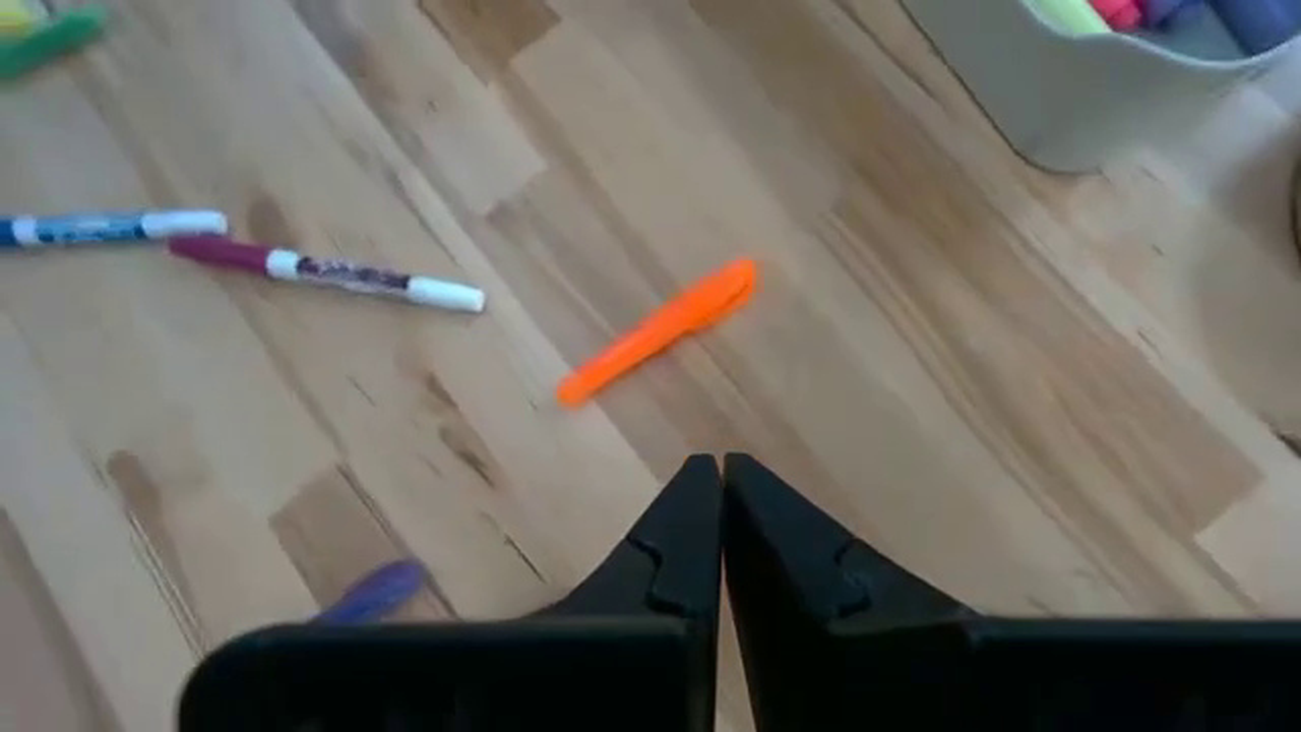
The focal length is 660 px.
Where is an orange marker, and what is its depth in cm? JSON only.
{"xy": [716, 295], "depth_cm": 24.5}
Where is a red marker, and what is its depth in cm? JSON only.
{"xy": [277, 263], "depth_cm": 26.4}
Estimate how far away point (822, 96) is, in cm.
26.1
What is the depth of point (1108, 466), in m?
0.230
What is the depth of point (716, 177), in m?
0.260
